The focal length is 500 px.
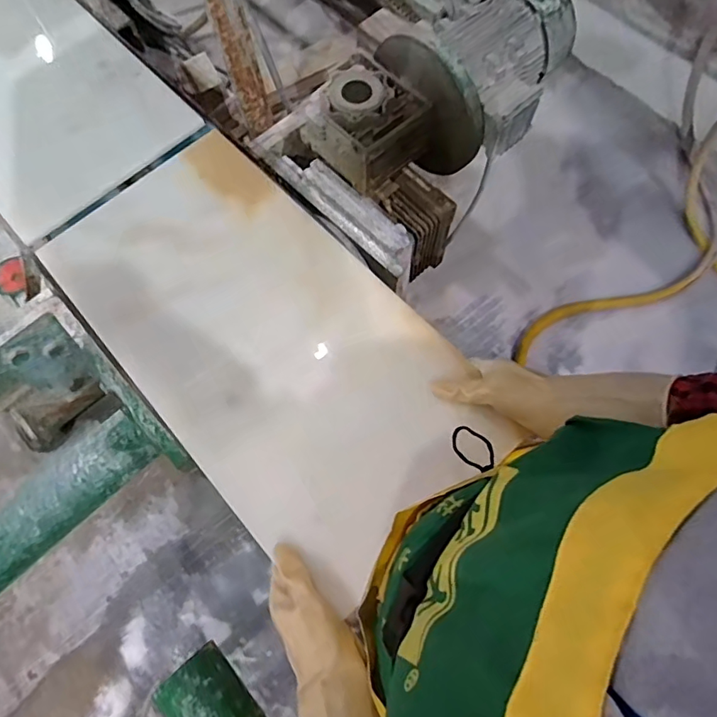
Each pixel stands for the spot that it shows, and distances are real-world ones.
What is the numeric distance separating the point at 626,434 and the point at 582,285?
1.386 metres

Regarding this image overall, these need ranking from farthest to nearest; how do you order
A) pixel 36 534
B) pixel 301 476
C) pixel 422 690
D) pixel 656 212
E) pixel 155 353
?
pixel 656 212
pixel 36 534
pixel 155 353
pixel 301 476
pixel 422 690

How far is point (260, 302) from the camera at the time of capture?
61.1 cm

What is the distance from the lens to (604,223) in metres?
1.551

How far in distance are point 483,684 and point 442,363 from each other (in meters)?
0.353

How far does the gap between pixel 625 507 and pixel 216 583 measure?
120.9cm

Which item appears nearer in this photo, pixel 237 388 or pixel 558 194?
pixel 237 388

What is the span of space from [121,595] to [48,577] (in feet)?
0.624

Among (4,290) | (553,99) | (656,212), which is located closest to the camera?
(4,290)

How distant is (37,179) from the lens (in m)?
0.706

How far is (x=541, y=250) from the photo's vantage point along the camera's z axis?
1561 mm

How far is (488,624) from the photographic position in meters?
0.268

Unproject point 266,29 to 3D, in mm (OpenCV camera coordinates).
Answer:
(-350, -1249, 1883)

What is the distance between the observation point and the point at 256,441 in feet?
1.812

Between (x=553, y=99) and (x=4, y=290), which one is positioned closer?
(x=4, y=290)

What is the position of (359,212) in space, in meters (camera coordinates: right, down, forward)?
(0.001, -0.207, 0.703)

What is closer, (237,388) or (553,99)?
(237,388)

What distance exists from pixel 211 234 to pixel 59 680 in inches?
45.56

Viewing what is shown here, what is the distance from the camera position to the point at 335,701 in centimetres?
41.2

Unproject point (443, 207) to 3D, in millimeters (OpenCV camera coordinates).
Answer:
(129, -230, 753)

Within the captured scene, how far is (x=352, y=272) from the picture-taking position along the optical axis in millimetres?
616

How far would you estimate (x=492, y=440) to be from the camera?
0.534m

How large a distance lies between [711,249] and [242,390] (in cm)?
152.5
